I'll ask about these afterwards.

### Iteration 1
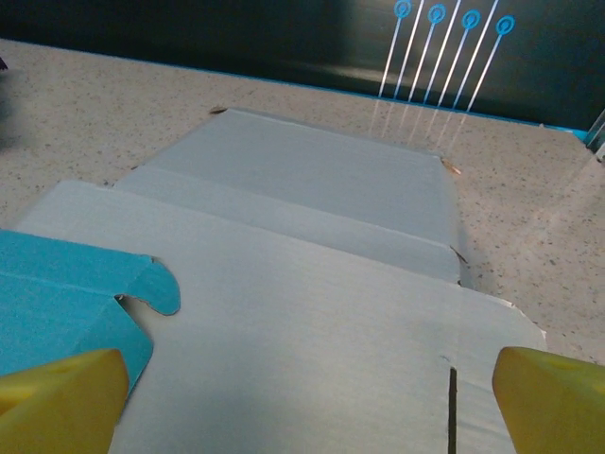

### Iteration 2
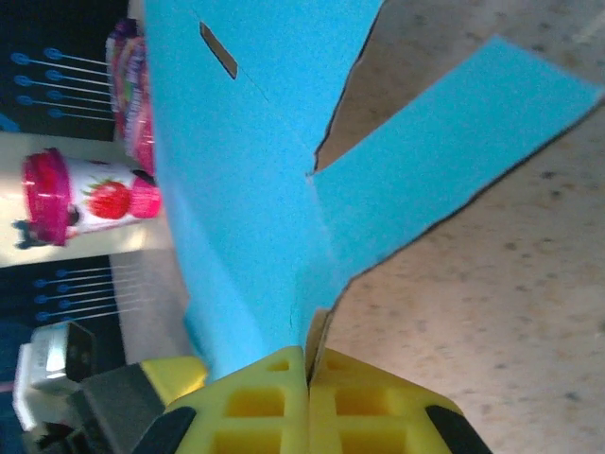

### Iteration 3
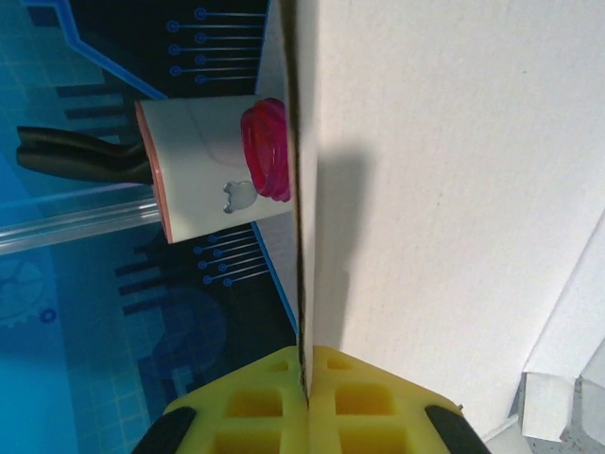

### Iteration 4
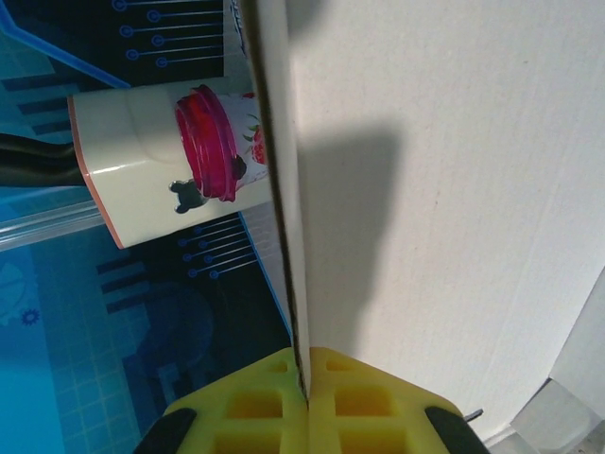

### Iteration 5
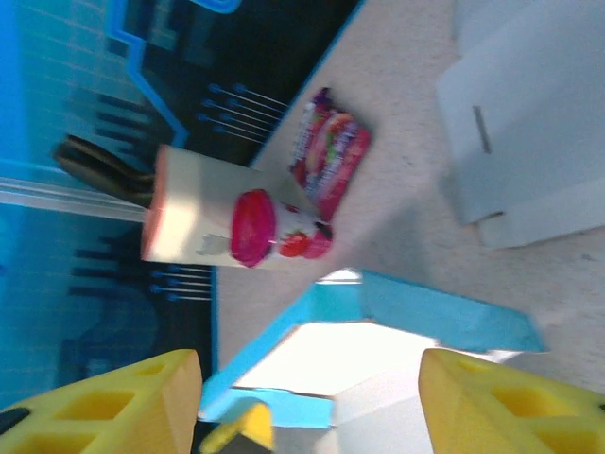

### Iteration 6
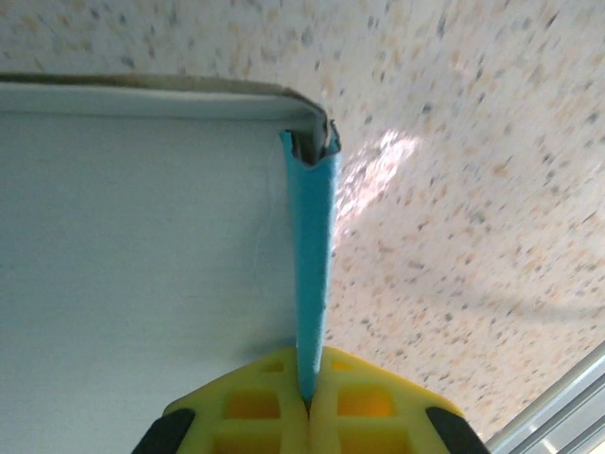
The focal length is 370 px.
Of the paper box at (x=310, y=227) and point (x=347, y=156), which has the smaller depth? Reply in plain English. Of the paper box at (x=310, y=227) and point (x=347, y=156), nearest the camera position is the paper box at (x=310, y=227).
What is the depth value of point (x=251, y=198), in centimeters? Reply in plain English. The depth of point (x=251, y=198) is 10 cm.
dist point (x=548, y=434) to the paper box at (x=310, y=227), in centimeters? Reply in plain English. Straight-line distance, point (x=548, y=434) to the paper box at (x=310, y=227): 20 cm.
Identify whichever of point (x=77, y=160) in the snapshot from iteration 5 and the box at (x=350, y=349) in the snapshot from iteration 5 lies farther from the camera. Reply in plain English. Of point (x=77, y=160) in the snapshot from iteration 5 and the box at (x=350, y=349) in the snapshot from iteration 5, the more distant from the viewpoint is point (x=77, y=160) in the snapshot from iteration 5.
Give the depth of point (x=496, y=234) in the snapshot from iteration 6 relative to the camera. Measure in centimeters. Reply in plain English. The distance from the camera to point (x=496, y=234) in the snapshot from iteration 6 is 13 cm.
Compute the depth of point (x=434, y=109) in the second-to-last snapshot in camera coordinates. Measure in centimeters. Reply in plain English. Point (x=434, y=109) in the second-to-last snapshot appears at a camera distance of 36 cm.
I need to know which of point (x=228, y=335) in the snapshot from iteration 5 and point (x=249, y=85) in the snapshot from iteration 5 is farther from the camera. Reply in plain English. In terms of distance to the camera, between point (x=228, y=335) in the snapshot from iteration 5 and point (x=249, y=85) in the snapshot from iteration 5 the larger belongs to point (x=228, y=335) in the snapshot from iteration 5.
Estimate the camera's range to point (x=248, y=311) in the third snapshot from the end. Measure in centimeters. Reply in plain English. The camera is separated from point (x=248, y=311) in the third snapshot from the end by 75 cm.
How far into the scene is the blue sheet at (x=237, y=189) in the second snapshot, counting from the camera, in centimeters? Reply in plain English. The range from the camera to the blue sheet at (x=237, y=189) in the second snapshot is 21 cm.
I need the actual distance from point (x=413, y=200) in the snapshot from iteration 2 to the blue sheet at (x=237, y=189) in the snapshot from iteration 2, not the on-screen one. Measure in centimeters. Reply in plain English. Taking depth into account, point (x=413, y=200) in the snapshot from iteration 2 and the blue sheet at (x=237, y=189) in the snapshot from iteration 2 are 11 cm apart.
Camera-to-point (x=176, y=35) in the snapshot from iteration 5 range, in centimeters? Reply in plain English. Looking through the camera, point (x=176, y=35) in the snapshot from iteration 5 is about 54 cm away.
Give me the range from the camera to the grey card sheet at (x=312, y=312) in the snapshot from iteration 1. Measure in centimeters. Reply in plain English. Relative to the camera, the grey card sheet at (x=312, y=312) in the snapshot from iteration 1 sits at a depth of 16 cm.
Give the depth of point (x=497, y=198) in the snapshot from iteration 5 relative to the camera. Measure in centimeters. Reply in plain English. Point (x=497, y=198) in the snapshot from iteration 5 sits 26 cm from the camera.
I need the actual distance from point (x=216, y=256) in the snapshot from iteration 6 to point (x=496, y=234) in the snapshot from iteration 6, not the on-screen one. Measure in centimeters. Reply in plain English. The segment joining point (x=216, y=256) in the snapshot from iteration 6 and point (x=496, y=234) in the snapshot from iteration 6 has a length of 9 cm.
